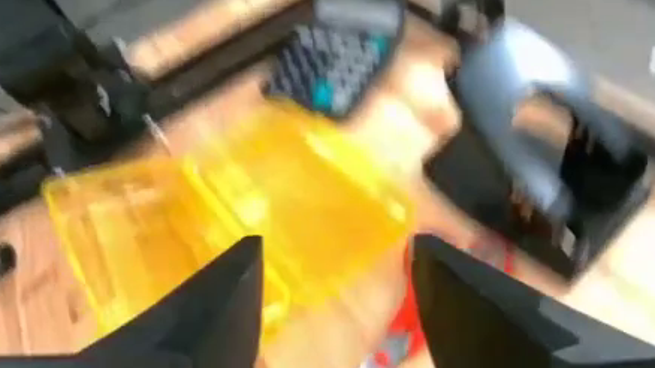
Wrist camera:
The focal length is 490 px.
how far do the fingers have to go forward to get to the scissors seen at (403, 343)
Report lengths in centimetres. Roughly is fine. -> 17
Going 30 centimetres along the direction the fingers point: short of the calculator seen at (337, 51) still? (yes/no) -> yes
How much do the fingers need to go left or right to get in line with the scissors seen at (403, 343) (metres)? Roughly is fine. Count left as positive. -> -0.06
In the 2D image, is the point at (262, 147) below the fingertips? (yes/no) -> no
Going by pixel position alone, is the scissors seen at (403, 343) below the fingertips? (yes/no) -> yes
